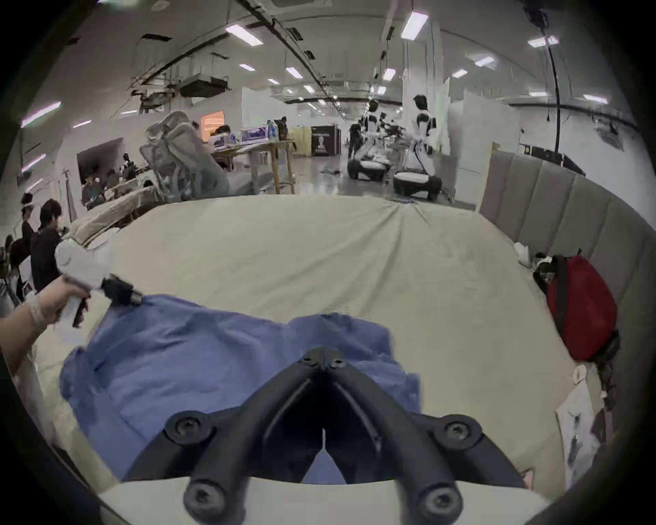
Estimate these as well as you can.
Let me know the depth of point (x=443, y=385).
The camera is separated from point (x=443, y=385) by 0.20 m.
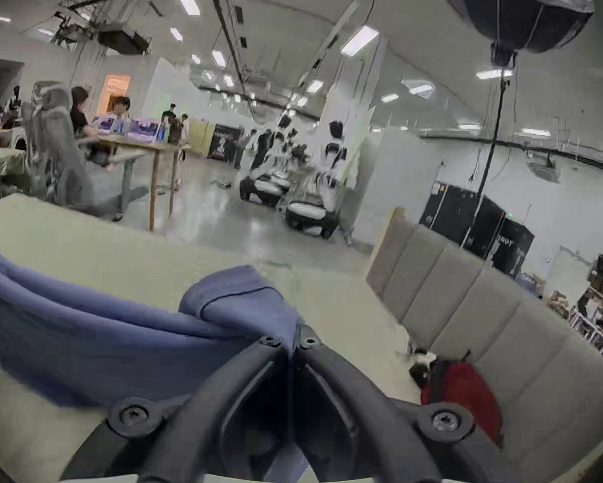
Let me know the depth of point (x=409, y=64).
The camera is separated from point (x=409, y=64) by 4.66 m.
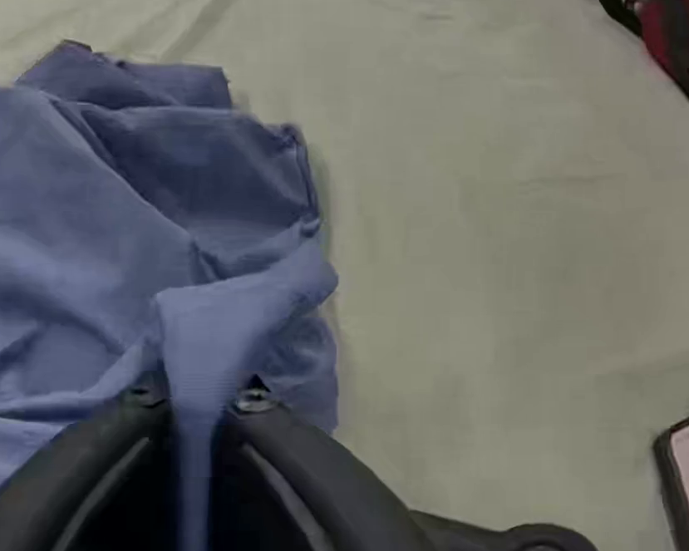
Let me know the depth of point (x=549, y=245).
The camera is separated from point (x=549, y=245) by 0.24 m.
